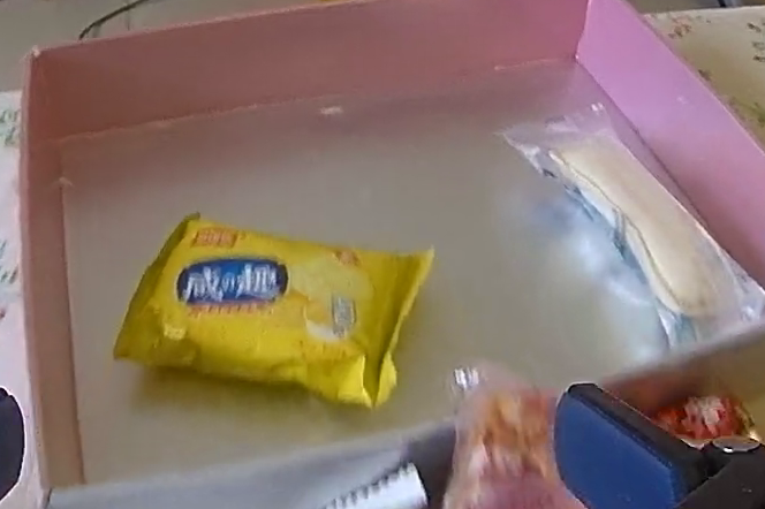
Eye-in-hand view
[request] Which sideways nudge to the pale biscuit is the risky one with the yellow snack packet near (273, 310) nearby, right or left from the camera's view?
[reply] left
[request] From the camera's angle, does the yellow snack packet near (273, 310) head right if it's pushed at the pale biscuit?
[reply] yes
